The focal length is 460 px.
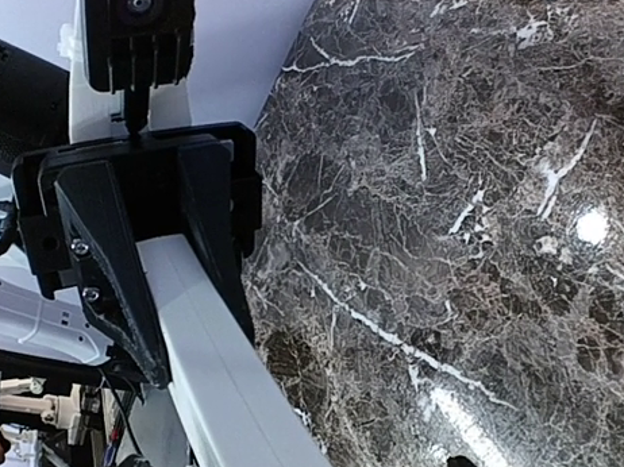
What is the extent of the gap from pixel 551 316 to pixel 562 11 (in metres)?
0.210

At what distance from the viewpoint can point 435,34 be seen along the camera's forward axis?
38.0cm

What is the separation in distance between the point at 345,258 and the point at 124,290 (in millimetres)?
305

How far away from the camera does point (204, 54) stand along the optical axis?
0.618 m

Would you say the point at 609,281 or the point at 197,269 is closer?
the point at 197,269

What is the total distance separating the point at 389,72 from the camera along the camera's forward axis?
0.424 meters

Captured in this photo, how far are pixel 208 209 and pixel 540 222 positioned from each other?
8.20 inches

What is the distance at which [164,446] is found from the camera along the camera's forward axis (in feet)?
2.203

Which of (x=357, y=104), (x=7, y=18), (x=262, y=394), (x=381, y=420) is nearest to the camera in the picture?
(x=262, y=394)

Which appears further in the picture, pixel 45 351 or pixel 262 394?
pixel 45 351

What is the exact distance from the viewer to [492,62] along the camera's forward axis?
1.045ft

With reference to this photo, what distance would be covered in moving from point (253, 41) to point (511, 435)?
59.4 centimetres

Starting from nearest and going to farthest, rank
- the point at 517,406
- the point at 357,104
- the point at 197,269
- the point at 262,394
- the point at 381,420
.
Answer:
the point at 262,394 → the point at 197,269 → the point at 517,406 → the point at 381,420 → the point at 357,104

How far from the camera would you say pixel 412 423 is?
11.90 inches

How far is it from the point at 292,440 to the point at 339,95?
0.450 metres

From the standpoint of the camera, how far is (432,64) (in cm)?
37.5

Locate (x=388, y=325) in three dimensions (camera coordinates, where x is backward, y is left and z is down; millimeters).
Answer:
(-349, -59, 71)

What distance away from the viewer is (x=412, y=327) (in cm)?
32.9

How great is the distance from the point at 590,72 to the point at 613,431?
213 millimetres

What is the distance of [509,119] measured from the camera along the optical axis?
29.7 cm

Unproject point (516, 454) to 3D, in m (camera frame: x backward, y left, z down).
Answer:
(-0.232, -0.121, 0.128)

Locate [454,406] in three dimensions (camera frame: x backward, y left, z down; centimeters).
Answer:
(-27.9, -9.4, 11.3)

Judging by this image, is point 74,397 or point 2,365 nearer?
point 2,365
